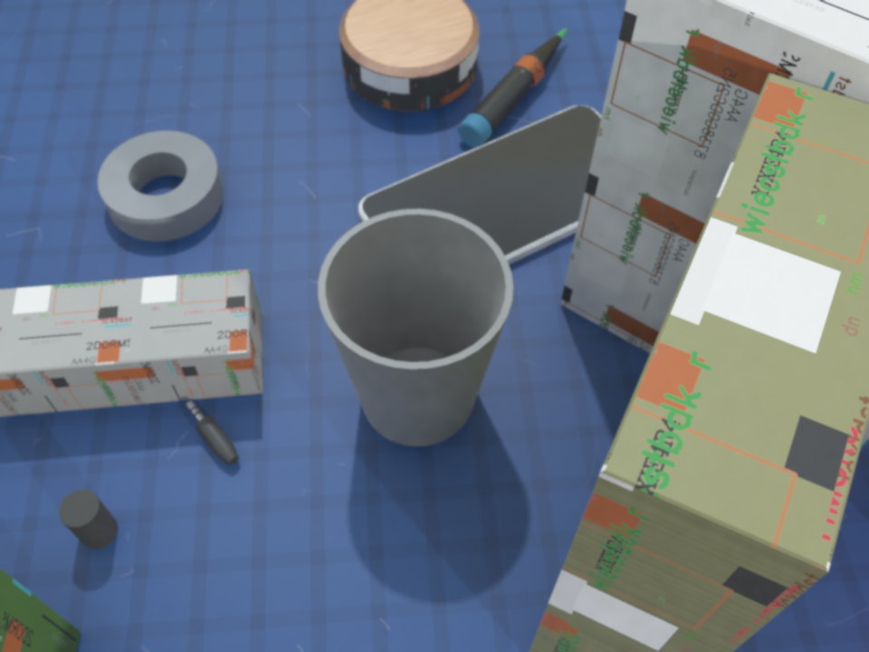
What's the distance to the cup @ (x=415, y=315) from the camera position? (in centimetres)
44.2 cm
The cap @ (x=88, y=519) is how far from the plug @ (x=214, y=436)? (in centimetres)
6.8 cm
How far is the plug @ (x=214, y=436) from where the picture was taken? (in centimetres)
42.8 cm
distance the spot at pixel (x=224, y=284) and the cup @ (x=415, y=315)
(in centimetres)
9.3 cm
